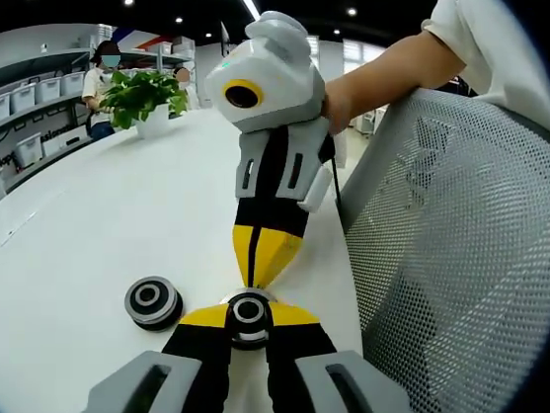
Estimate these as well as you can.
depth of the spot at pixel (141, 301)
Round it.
0.11 meters

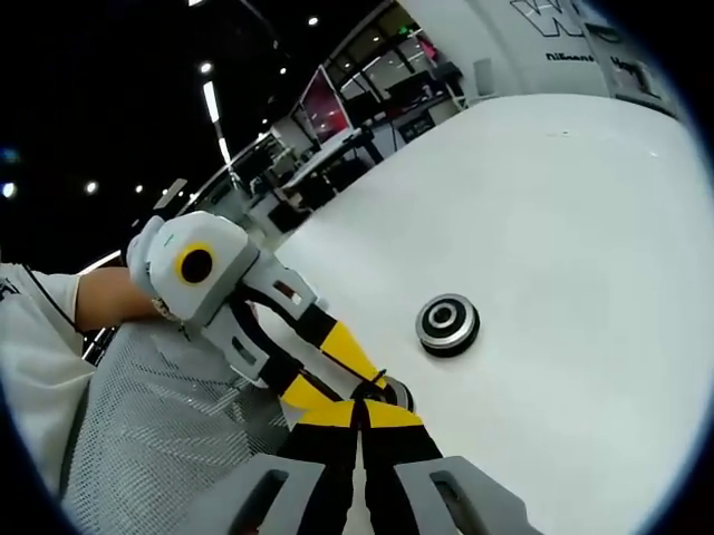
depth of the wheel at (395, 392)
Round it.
0.13 meters

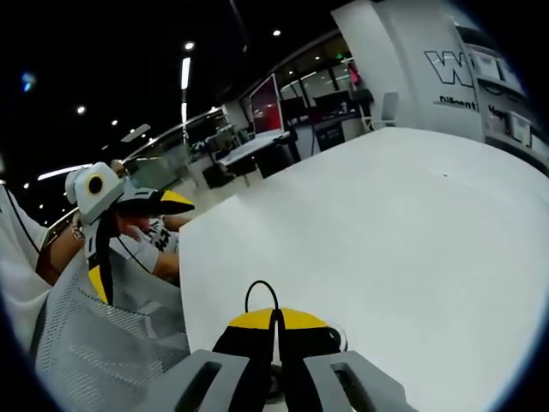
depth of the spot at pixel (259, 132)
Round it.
0.78 meters

